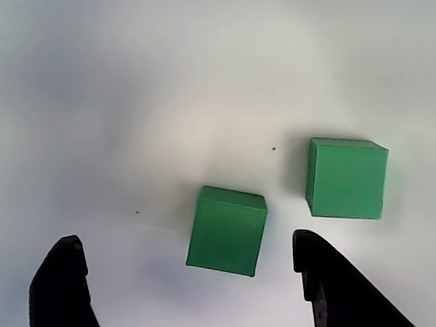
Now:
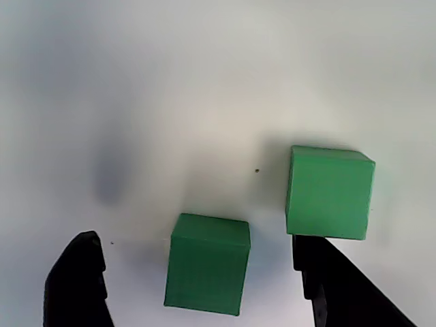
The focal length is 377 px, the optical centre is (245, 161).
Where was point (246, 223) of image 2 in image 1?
[263, 197]
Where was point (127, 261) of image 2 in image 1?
[151, 229]
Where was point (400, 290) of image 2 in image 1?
[397, 266]
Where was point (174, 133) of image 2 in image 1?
[202, 114]
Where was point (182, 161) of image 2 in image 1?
[208, 138]
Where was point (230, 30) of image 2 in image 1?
[254, 29]
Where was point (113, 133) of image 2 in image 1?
[147, 112]
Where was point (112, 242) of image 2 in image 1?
[136, 211]
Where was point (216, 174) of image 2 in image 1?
[238, 151]
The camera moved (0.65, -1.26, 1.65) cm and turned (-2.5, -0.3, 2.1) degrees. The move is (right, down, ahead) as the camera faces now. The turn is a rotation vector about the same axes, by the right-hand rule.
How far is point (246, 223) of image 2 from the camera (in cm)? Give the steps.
Match in image 1: (263, 197)
Lens distortion: small
Without the rotation = (263, 197) rotated by (2.5, 0.3, -2.1) degrees = (266, 180)
Disparity in y = 180 - 223 = -43 px
Pixels from centre = 180 - 161 = 19 px
Depth = (focal length × move down - pixels from centre × move ahead) / disparity = (377 × (-1.26) - 19 × 1.65) / (-43) = (-475.02 - 31.35) / (-43) = -506.37 / (-43) = 11.8 cm
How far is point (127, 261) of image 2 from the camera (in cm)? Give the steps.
Match in image 1: (151, 229)
Lens distortion: too large to triangulate
Depth by eye ≈ 11.1 cm
